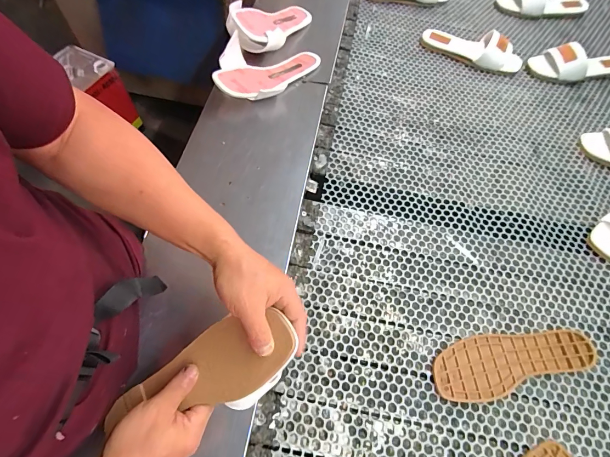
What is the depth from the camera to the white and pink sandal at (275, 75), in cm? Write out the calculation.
Edge pixels: (227, 44), (315, 69)
Real size across the view ~ 19.6 cm
Apparent size = sqrt((315 - 227)**2 + (69 - 44)**2) = 91 px
Focal length ~ 340 px
Distance from the camera = focal length * real size / apparent size = 340 * 19.6 / 91 = 73.2 cm
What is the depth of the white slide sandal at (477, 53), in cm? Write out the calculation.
Edge pixels: (423, 31), (521, 68)
Real size across the view ~ 26.5 cm
Apparent size = sqrt((521 - 423)**2 + (68 - 31)**2) = 105 px
Distance from the camera = focal length * real size / apparent size = 340 * 26.5 / 105 = 85.8 cm
